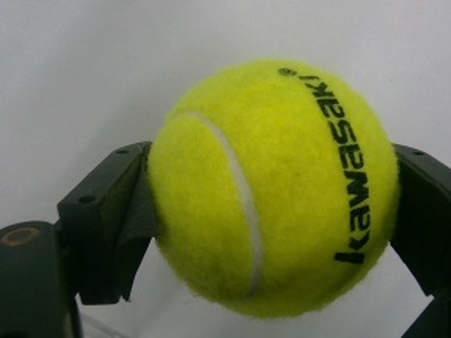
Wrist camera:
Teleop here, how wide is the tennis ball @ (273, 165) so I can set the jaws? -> 5.2 cm
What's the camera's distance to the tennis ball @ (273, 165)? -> 5.8 cm
